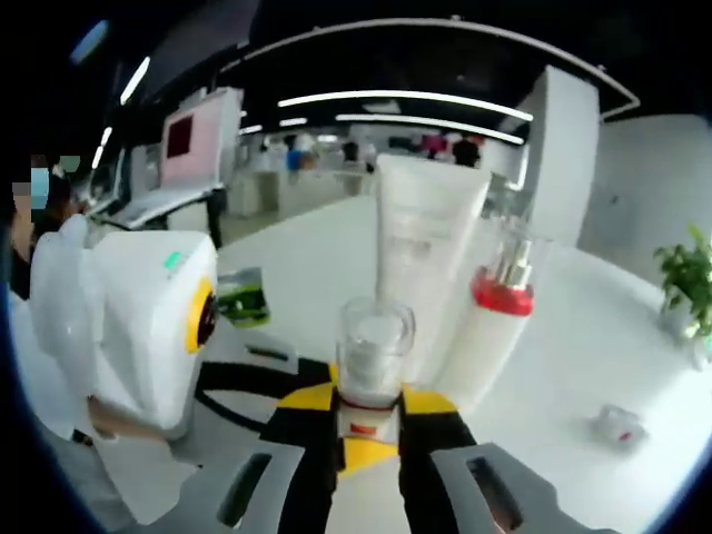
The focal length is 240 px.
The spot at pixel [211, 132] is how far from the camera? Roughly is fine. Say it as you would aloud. Thirty-eight centimetres.
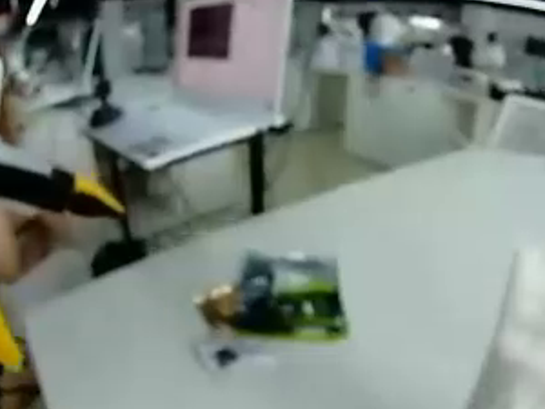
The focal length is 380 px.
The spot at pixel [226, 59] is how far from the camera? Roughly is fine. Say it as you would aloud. Sixty-nine centimetres.
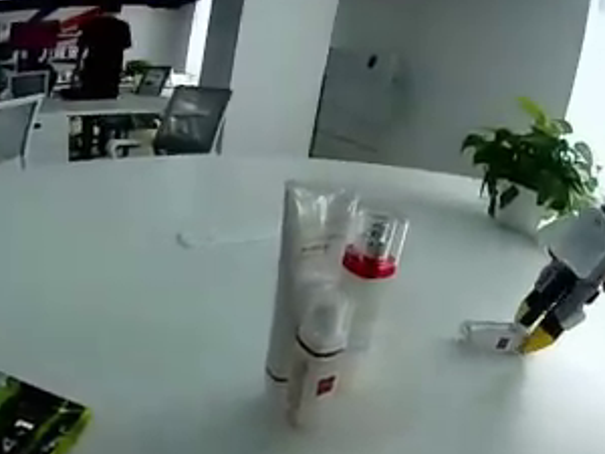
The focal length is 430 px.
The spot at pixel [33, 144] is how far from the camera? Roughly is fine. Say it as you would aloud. One hundred ninety-three centimetres.
